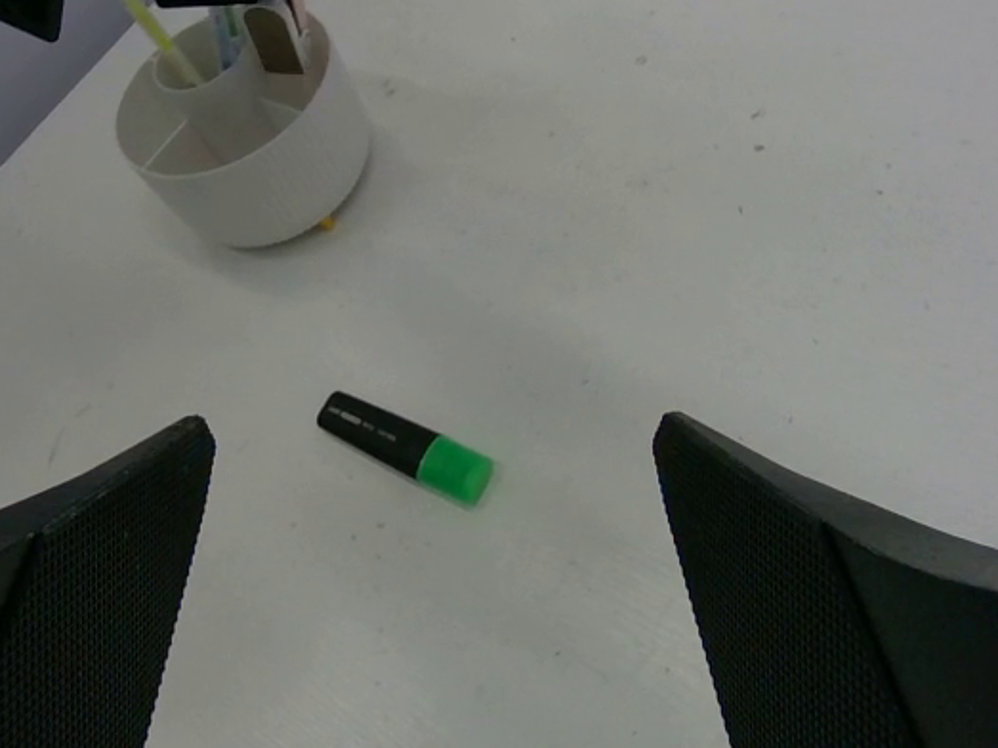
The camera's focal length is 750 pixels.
On the horizontal axis of the image, the gripper is positioned relative to the green highlighter at [405, 447] on the right.
Vertical direction in the photo, the green highlighter at [405, 447] to the white cup at [264, 174]: up.
For horizontal centring in the image, the white cup at [264, 174] has to move to the right.
